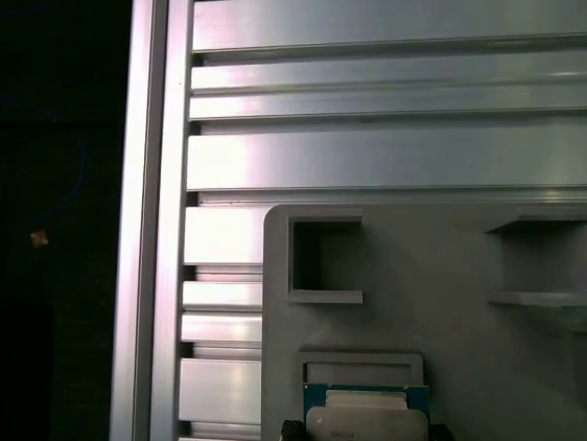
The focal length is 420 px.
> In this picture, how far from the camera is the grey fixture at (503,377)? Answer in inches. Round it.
8 in
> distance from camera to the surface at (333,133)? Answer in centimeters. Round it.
23 cm
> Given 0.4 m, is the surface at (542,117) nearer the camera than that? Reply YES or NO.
YES
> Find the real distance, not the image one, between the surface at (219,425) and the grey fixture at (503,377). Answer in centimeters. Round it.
14 cm
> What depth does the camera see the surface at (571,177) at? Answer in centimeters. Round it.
21 cm
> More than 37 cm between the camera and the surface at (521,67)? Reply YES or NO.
NO
